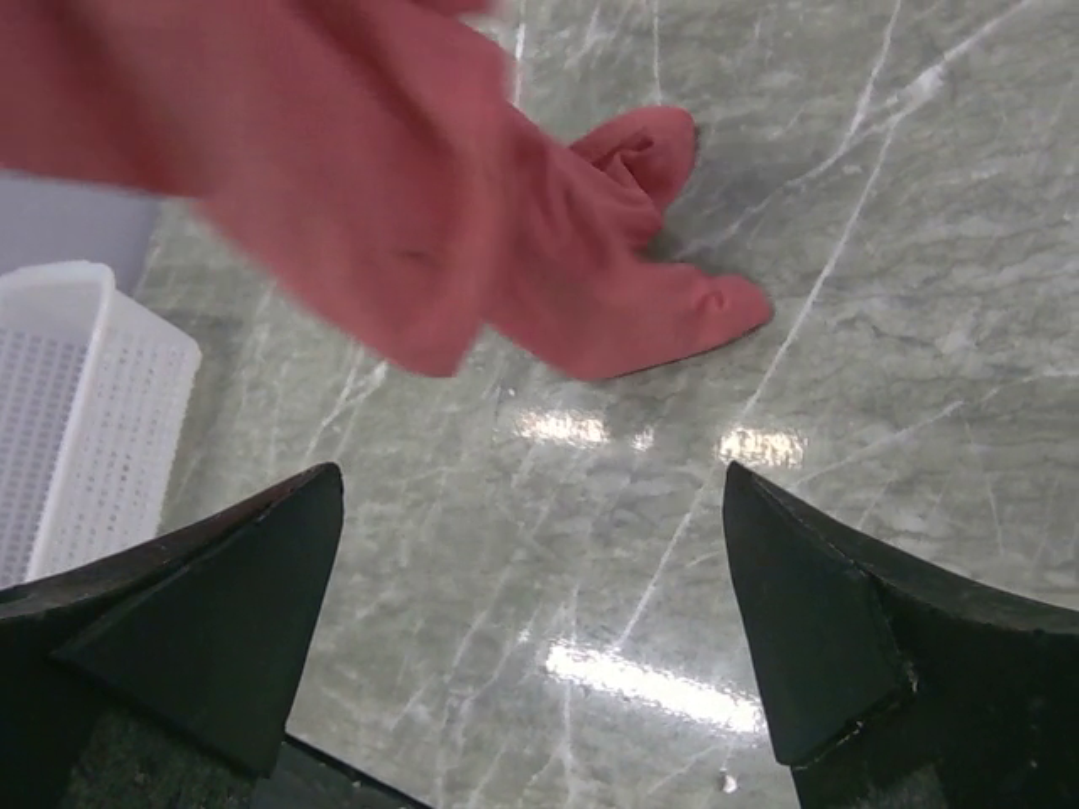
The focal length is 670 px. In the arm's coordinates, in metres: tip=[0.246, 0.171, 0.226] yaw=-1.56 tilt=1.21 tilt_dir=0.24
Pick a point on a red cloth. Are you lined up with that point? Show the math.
Red cloth: at (346, 135)
Where the gripper would land if lowered straight down: (774, 536)
Error right in the image ≈ -0.088 m
Error up in the image ≈ 0.132 m
Image right, in the arm's axes = (cos(yaw), sin(yaw)) = (cos(-1.56), sin(-1.56)) = (0.011, -1.000)
Image up, in the arm's axes = (-sin(yaw), cos(yaw)) = (1.000, 0.011)
Move = error right × image right + error up × image up = -0.088 × (0.011, -1.000) + 0.132 × (1.000, 0.011) = (0.131, 0.089) m
Goal = tip + move = (0.246, 0.171) + (0.131, 0.089) = (0.377, 0.260) m
Length of the move = √(0.131² + 0.089²) = 0.158 m
Lined up (within 0.02 m)? 0.158 ≥ 0.02, so no
